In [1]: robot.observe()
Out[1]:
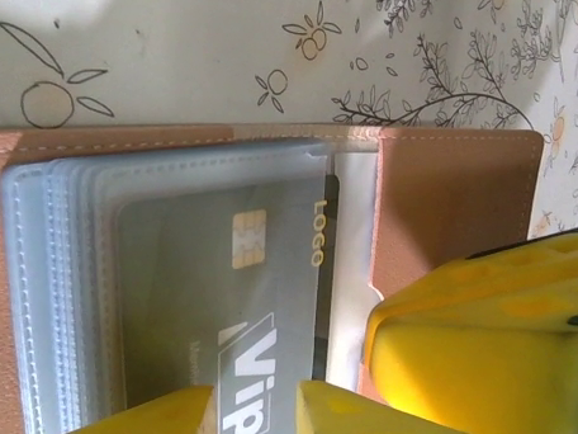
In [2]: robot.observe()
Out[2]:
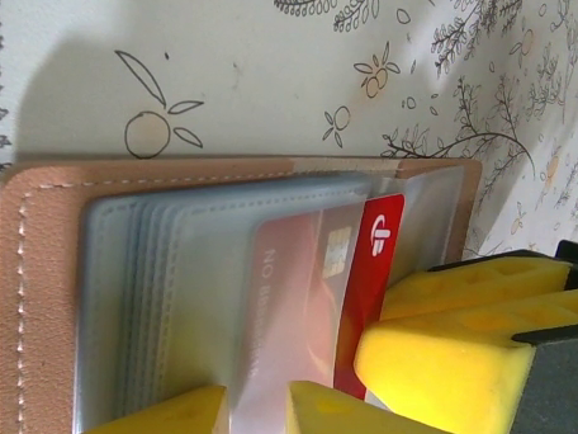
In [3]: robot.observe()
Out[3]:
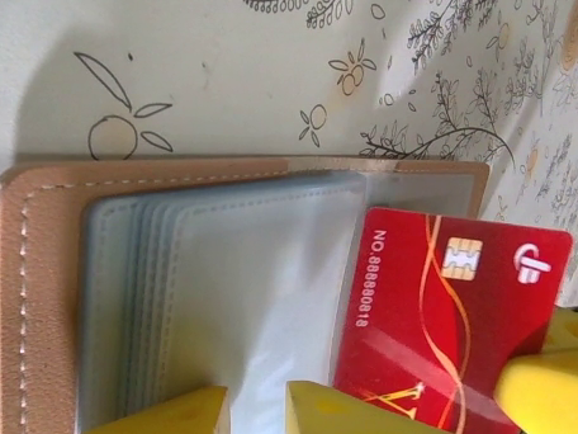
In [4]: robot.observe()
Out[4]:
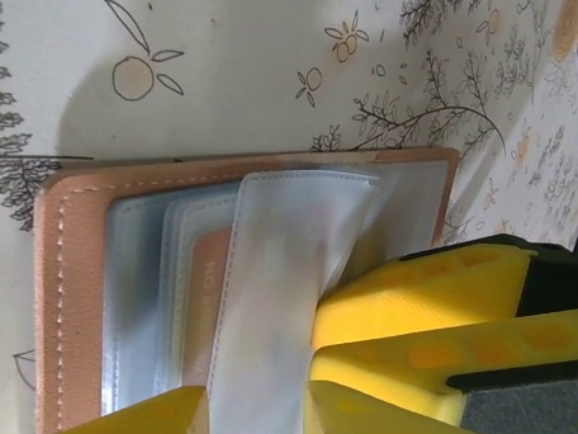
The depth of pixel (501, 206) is eleven inches.
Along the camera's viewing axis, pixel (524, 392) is four inches out.
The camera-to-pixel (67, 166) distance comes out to three inches.
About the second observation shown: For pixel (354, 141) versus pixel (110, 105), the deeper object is pixel (354, 141).
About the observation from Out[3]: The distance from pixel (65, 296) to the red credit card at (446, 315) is four inches.
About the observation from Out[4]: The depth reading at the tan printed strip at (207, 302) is four inches.
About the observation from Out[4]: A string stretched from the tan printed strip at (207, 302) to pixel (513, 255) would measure four inches.
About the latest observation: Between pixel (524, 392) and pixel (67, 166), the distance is four inches.
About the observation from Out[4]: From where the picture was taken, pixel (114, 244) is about three inches away.
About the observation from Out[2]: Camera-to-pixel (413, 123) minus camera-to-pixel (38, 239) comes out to three inches.
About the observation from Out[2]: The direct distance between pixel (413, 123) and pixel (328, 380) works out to three inches.
